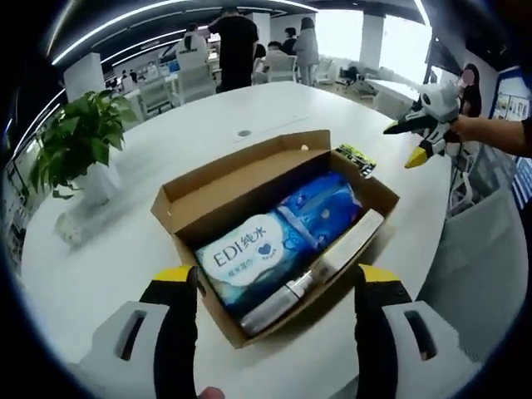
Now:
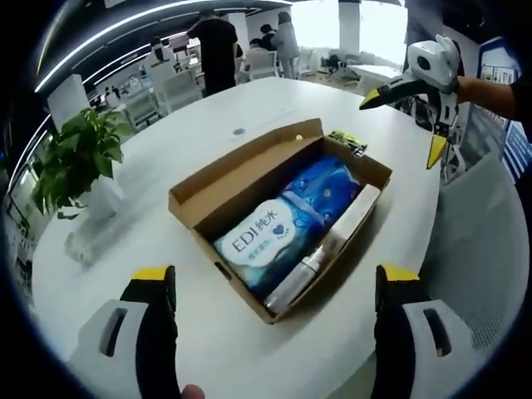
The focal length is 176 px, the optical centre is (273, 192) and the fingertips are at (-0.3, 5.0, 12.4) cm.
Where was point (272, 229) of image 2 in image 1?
[258, 247]
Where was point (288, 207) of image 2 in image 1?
[279, 225]
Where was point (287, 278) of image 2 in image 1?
[266, 301]
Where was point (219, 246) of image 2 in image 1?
[201, 256]
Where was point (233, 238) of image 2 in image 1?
[215, 251]
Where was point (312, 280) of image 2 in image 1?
[294, 307]
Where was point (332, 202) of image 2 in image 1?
[330, 224]
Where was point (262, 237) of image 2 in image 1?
[246, 254]
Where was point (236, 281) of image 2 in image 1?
[211, 297]
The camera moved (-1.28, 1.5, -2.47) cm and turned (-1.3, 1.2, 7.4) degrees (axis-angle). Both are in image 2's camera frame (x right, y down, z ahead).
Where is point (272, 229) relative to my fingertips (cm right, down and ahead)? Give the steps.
Same point in image 1: (258, 247)
Lens distortion: too large to triangulate
Estimated depth ≈ 23.1 cm
Right of the camera = (x − centre x) × depth ÷ focal length = (272 − 273) × 23.1 ÷ 176 = -0.1 cm
Down from the camera = (y − centre y) × depth ÷ focal length = (229 − 192) × 23.1 ÷ 176 = 4.9 cm
Offset = (right, down, depth) − fingertips = (-0.1, 4.9, 23.1) − (-0.3, 5.0, 12.4) = (0.2, -0.1, 10.7) cm
Between the fingers? no
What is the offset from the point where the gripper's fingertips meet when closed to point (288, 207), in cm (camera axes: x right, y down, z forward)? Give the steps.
Same point in image 1: (279, 225)
Lens distortion: small
With the camera's turn undone = (279, 225) rotated by (1.3, -1.2, -7.4) degrees = (279, 220)
Parallax in y = 220 − 207 = 13 px
Pixels from centre = 220 − 192 = 28 px
Depth = (focal length × move down − pixels from centre × move ahead) ÷ parallax = (176 × 1.5 − 28 × (-2.47)) ÷ 13 = (264 − (-69.16)) ÷ 13 = 333.16 ÷ 13 = 25.6 cm
Right of the camera = (x − centre x) × depth ÷ focal length = (288 − 273) × 25.6 ÷ 176 = 2.2 cm
Down from the camera = (y − centre y) × depth ÷ focal length = (207 − 192) × 25.6 ÷ 176 = 2.2 cm
Offset = (right, down, depth) − fingertips = (2.2, 2.2, 25.6) − (-0.3, 5.0, 12.4) = (2.5, -2.8, 13.2) cm
Between the fingers? no
